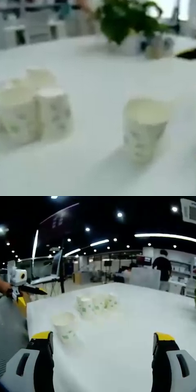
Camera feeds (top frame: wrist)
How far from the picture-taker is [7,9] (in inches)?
162.37

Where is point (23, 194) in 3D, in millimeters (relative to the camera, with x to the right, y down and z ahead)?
(-96, 130, 199)

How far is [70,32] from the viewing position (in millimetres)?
2949

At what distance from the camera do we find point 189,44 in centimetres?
128.8

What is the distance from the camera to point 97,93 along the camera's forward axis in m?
0.47

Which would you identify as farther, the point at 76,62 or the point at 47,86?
the point at 76,62

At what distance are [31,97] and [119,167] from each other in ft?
0.57

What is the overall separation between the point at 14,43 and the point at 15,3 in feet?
8.53

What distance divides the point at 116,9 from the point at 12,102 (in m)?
0.64

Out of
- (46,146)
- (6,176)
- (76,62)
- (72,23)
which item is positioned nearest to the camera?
(6,176)

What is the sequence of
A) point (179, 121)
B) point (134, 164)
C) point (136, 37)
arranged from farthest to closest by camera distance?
point (136, 37) → point (179, 121) → point (134, 164)

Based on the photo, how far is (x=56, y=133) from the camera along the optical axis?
0.30 metres

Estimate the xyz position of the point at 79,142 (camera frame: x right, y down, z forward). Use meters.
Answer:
(-0.031, 0.077, 0.303)

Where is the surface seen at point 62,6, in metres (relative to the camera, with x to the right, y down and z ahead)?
(-1.048, -2.763, 4.848)

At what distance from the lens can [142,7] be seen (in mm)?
747

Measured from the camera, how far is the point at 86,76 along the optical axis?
0.59 metres

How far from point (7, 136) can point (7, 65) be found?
1.632 feet

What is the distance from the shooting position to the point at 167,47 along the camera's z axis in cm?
81.7

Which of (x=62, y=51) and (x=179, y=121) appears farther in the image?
(x=62, y=51)

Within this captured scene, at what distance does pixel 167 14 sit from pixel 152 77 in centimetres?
533.4

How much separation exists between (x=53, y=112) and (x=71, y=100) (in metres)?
0.16

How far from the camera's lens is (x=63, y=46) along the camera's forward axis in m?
1.03

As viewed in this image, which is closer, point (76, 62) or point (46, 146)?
point (46, 146)
